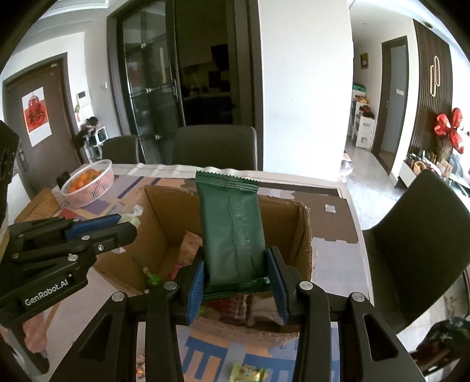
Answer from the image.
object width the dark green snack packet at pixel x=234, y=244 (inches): 1.5
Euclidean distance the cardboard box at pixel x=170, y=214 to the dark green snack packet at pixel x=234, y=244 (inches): 7.5
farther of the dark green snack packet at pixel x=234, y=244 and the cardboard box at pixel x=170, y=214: cardboard box
